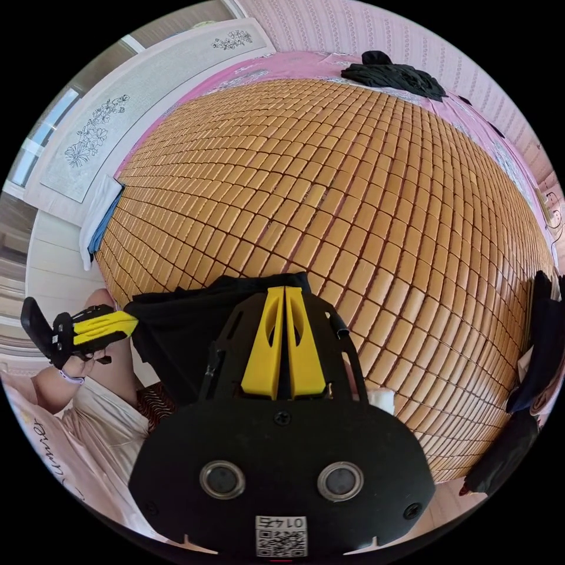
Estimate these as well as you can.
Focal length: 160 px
> Measure the point at (212, 270) to the point at (353, 288), straight line.
a. 36.3 centimeters b. 78.8 centimeters c. 7.7 centimeters d. 16.7 centimeters
d
> Tell me the distance from the viewpoint to the point at (212, 270).
a. 80.7 centimeters b. 19.7 centimeters c. 39.8 centimeters
b
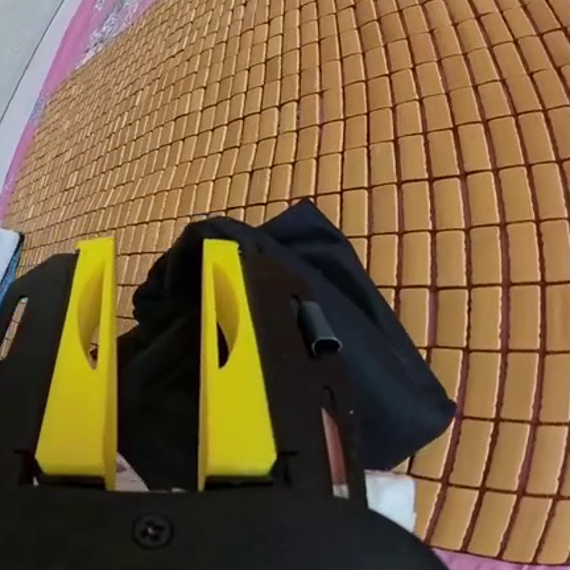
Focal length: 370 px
> Measure the point at (106, 169) to the point at (457, 69), straight line.
a. 132.4 centimeters b. 80.0 centimeters c. 48.3 centimeters
c
> Tell me the distance from the viewpoint to the point at (115, 24).
a. 73.3 centimeters b. 42.3 centimeters
a
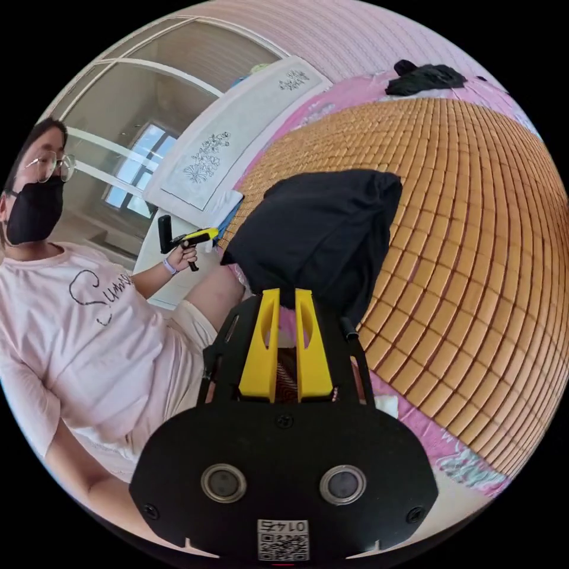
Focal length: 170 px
> Measure the point at (154, 270) to the point at (178, 226), straight line.
a. 98.2 centimeters b. 61.3 centimeters
b
> Tell me the distance from the viewpoint to the point at (392, 315).
a. 17.0 centimeters b. 24.5 centimeters
a
